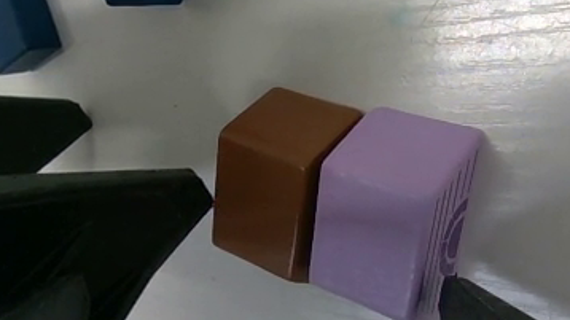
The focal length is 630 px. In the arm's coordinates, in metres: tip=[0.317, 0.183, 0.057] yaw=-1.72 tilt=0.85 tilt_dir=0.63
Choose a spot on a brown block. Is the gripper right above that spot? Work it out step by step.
Brown block: at (273, 150)
Where the gripper would land: (300, 270)
Gap right in the picture ≈ -0.008 m
Gap up in the picture ≈ 0.031 m
Picture right, in the arm's axes = (cos(yaw), sin(yaw)) = (cos(-1.72), sin(-1.72)) = (-0.149, -0.989)
Picture up, in the arm's axes = (-sin(yaw), cos(yaw)) = (0.989, -0.149)
Move = gap right × picture right + gap up × picture up = -0.008 × (-0.149, -0.989) + 0.031 × (0.989, -0.149) = (0.032, 0.003) m
Goal = tip + move = (0.317, 0.183) + (0.032, 0.003) = (0.349, 0.186) m
Length of the move = √(0.032² + 0.003²) = 0.032 m
Lined up (within 0.02 m)? 0.032 ≥ 0.02, so no
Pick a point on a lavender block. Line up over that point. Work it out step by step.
Lavender block: at (395, 182)
Where the gripper would land: (300, 270)
Gap right in the picture ≈ 0.025 m
Gap up in the picture ≈ 0.028 m
Picture right, in the arm's axes = (cos(yaw), sin(yaw)) = (cos(-1.72), sin(-1.72)) = (-0.149, -0.989)
Picture up, in the arm's axes = (-sin(yaw), cos(yaw)) = (0.989, -0.149)
Move = gap right × picture right + gap up × picture up = 0.025 × (-0.149, -0.989) + 0.028 × (0.989, -0.149) = (0.024, -0.029) m
Goal = tip + move = (0.317, 0.183) + (0.024, -0.029) = (0.341, 0.154) m
Length of the move = √(0.024² + (-0.029)²) = 0.038 m
Lined up already (within 0.02 m)? 0.038 ≥ 0.02, so no
